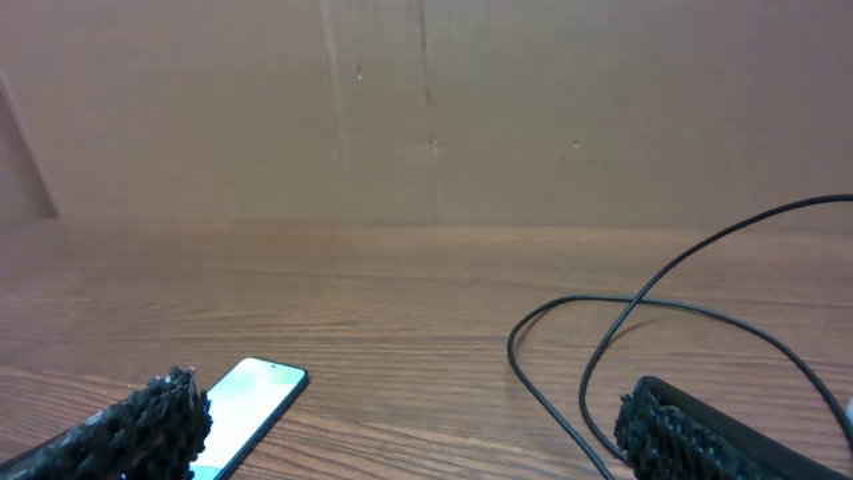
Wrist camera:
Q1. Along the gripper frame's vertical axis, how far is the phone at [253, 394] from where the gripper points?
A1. down: 193 mm

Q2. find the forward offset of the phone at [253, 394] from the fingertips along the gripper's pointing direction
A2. 196 mm

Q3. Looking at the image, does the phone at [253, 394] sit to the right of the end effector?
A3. no

